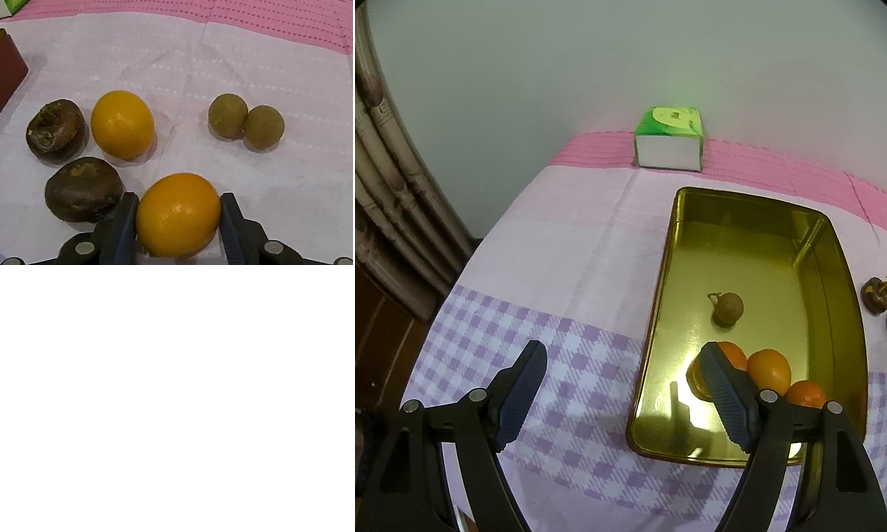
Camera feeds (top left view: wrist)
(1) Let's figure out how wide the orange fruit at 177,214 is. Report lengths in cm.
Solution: 3.5 centimetres
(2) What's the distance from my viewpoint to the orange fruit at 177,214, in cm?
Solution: 9.4 centimetres
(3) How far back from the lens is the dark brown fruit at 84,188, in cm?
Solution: 11.2 centimetres
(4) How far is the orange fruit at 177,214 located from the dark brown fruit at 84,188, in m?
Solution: 0.048 metres
